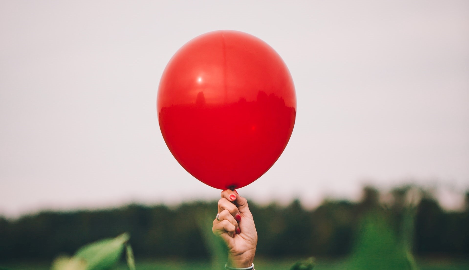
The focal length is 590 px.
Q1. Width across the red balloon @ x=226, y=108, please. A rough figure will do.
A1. Roughly 24 centimetres.

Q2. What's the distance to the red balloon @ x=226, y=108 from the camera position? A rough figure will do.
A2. Roughly 101 centimetres.

